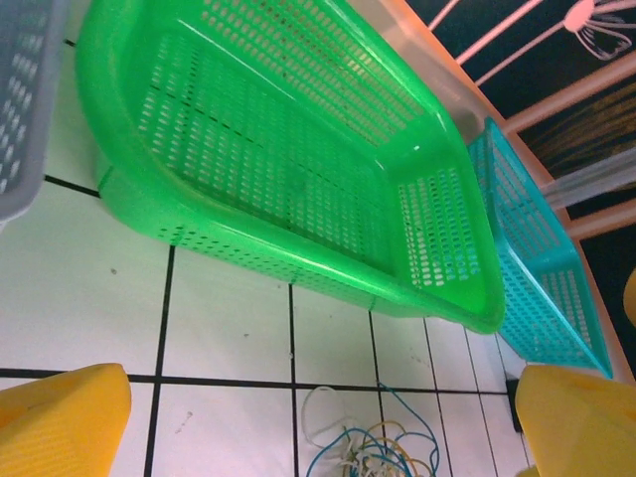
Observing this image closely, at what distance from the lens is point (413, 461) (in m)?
0.342

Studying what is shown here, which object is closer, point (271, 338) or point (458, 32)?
point (271, 338)

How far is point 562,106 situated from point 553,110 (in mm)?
14

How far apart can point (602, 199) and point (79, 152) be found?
0.874 metres

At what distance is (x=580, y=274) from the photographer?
659 mm

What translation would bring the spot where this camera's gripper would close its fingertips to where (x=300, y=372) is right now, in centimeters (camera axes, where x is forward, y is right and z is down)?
(19.4, -1.3, 6.2)

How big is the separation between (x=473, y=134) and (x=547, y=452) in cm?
64.0

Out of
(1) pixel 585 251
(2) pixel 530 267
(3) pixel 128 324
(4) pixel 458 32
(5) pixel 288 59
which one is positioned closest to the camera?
(3) pixel 128 324

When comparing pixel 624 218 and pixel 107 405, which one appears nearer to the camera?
pixel 107 405

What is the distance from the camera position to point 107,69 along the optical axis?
5.79 inches

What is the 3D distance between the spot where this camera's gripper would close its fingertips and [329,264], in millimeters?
107

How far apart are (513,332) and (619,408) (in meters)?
0.550

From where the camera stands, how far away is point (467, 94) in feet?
1.869

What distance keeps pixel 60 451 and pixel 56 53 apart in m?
0.145

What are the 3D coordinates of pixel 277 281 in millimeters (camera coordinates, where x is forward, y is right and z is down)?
(303, -29, 31)

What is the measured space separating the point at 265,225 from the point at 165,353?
0.104 metres

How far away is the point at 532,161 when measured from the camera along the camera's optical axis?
2.385 feet

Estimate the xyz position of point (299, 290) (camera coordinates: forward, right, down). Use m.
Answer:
(0.316, -0.013, 0.040)

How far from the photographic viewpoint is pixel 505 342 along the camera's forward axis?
59.1 cm

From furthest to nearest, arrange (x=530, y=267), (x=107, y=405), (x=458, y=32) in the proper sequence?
(x=530, y=267) → (x=458, y=32) → (x=107, y=405)

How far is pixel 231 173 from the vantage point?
0.303m

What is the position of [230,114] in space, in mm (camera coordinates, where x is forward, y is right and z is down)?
(325, -71, -104)

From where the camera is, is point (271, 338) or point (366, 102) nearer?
point (271, 338)

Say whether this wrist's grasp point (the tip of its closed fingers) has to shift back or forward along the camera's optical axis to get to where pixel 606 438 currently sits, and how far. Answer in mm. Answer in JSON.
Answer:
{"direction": "back", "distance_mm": 27}

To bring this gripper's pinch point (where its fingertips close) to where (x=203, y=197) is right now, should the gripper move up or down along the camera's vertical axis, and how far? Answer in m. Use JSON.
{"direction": "up", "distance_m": 0.052}

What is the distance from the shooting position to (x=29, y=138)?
133 millimetres

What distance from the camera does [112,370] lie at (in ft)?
0.288
